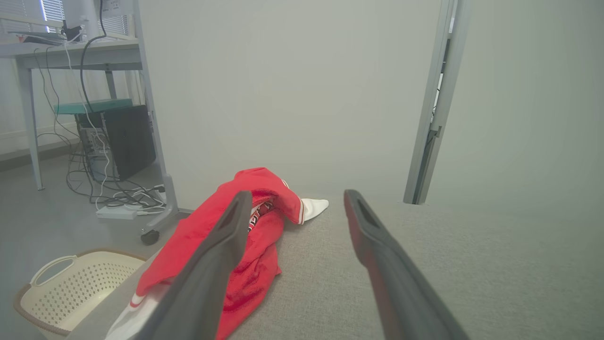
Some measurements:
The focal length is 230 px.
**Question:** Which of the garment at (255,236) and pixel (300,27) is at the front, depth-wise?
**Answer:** the garment at (255,236)

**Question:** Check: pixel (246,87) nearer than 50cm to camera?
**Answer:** no

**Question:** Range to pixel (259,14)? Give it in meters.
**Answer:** 0.686m

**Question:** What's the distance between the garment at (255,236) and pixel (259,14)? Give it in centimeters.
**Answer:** 67.5cm

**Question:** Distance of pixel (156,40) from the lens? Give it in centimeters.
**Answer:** 78.1cm

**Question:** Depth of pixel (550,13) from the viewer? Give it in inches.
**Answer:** 21.1in

